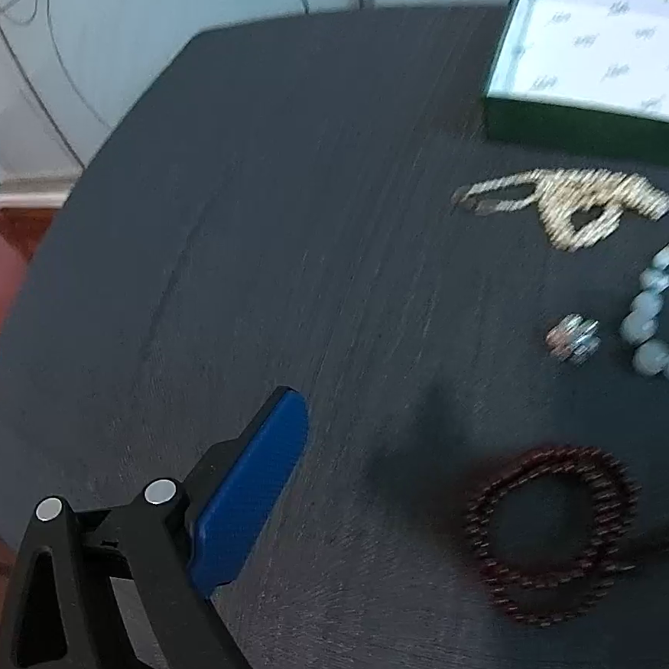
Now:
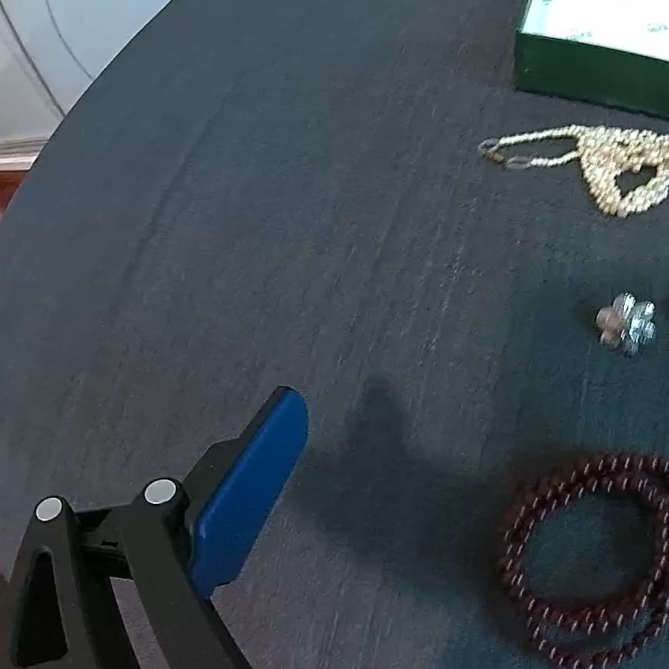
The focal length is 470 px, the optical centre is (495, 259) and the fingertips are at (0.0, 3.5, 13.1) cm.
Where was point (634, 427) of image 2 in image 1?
[580, 424]
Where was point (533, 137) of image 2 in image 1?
[499, 184]
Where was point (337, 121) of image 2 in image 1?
[333, 175]
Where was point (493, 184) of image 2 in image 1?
[464, 228]
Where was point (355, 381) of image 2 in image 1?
[350, 400]
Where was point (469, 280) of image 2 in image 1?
[443, 311]
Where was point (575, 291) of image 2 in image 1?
[531, 315]
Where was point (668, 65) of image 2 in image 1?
[619, 116]
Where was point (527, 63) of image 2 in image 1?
[494, 119]
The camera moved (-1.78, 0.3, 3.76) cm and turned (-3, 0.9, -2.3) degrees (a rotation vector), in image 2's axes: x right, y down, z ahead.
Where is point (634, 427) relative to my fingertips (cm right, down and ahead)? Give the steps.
Same point in image 1: (580, 424)
Lens distortion: too large to triangulate
Depth ≈ 14.5 cm
Right of the camera ≈ 4.7 cm
Down from the camera ≈ 5.6 cm
From the fingertips = (right, down, depth) − fingertips = (4.7, 5.6, 14.5) − (0.0, 3.5, 13.1) = (4.7, 2.1, 1.4) cm
Between the fingers? no
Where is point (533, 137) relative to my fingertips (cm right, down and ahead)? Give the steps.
Same point in image 1: (499, 184)
Lens distortion: small
Corrected for the turn = (499, 184) rotated by (3, -0.9, 2.3) degrees = (495, 159)
Parallax in x = 495 − 533 = -38 px
Pixels from centre = 495 − 495 = 0 px
Depth = (focal length × move right − pixels from centre × move ahead) / parallax = (470 × (-1.78) − 0 × 3.76) / (-38) = (-836.6 − 0) / (-38) = -836.6 / (-38) = 22.0 cm
Right of the camera ≈ 1.8 cm
Down from the camera ≈ -5.9 cm
From the fingertips = (right, down, depth) − fingertips = (1.8, -5.9, 22.0) − (0.0, 3.5, 13.1) = (1.8, -9.4, 8.9) cm
Between the fingers? no
